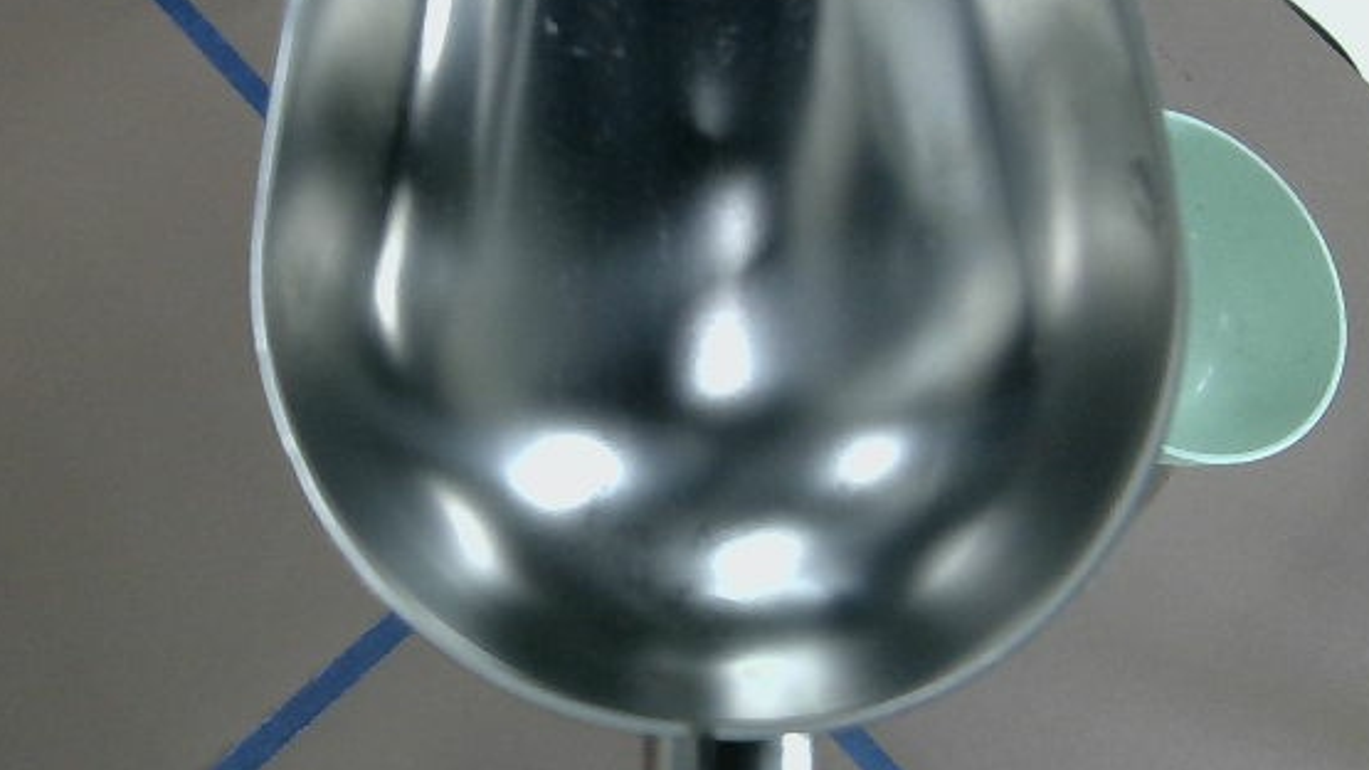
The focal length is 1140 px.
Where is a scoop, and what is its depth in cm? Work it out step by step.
Location: (719, 292)
Edge pixels: (267, 377), (1172, 377)
Apparent span = 1172 − 267 = 905 px
Real span ≈ 11.0 cm
Distance from the camera = focal length × real span / apparent span = 1140 × 11.0 / 905 = 13.9 cm
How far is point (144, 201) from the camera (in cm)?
38.3
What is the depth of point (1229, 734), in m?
0.412
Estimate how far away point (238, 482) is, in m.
0.362
